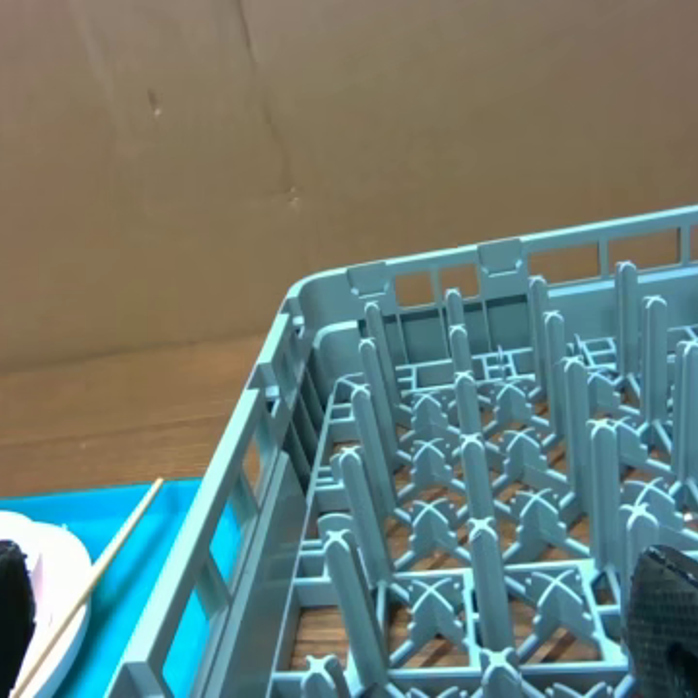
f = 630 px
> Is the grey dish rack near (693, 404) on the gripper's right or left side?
right
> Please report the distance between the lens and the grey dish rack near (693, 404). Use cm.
30.2
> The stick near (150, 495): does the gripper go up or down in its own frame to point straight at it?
down
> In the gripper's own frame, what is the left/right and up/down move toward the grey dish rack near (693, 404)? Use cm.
17.5 right; 8.0 down
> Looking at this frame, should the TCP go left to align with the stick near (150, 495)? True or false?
true
